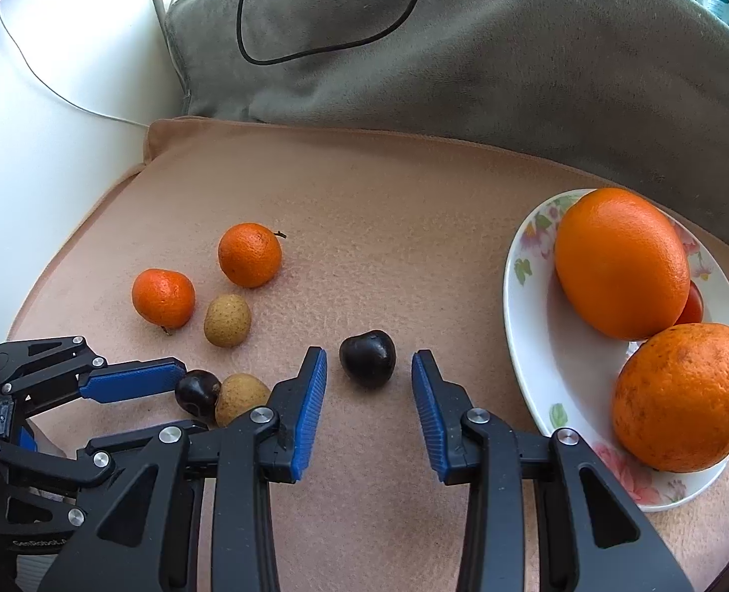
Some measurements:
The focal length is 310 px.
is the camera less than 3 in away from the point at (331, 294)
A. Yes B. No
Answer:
B. No
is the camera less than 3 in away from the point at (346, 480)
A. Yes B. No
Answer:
B. No
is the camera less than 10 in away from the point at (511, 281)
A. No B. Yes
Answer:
B. Yes
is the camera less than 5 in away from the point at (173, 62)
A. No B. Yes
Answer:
A. No
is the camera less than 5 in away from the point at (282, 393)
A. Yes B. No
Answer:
A. Yes
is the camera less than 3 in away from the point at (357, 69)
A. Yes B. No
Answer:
B. No
